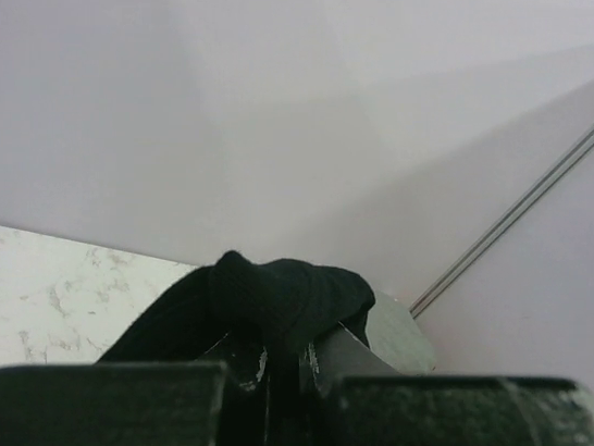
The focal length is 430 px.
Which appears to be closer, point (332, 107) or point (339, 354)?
point (339, 354)

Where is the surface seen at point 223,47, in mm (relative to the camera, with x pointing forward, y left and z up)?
(671, 115, 274)

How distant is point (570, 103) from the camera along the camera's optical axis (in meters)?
0.88

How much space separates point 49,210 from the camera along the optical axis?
804 mm

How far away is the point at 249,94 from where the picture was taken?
731mm

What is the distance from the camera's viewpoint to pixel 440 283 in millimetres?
1201

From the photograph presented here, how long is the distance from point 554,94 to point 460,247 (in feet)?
1.42

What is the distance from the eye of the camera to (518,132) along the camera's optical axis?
2.970ft

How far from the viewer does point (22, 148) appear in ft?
2.33

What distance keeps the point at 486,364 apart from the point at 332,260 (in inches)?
18.10

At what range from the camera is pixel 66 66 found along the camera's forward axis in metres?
0.64

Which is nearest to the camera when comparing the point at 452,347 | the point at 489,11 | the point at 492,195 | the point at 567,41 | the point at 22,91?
the point at 22,91

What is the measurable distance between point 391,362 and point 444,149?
48.2cm

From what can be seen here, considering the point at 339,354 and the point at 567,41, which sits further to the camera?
the point at 567,41

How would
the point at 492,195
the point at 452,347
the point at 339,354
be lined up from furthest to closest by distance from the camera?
the point at 452,347 > the point at 492,195 > the point at 339,354

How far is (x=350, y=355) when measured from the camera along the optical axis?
8.1 centimetres

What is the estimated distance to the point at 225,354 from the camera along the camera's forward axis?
83 mm

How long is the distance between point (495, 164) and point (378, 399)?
1033 mm

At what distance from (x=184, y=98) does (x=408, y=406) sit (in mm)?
743

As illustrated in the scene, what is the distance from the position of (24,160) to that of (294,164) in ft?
1.57

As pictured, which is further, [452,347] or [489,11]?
[452,347]

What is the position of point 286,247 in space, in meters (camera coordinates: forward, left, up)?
(1.001, 0.024, -0.058)

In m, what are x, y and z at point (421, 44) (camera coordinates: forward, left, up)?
(0.732, -0.213, 0.305)
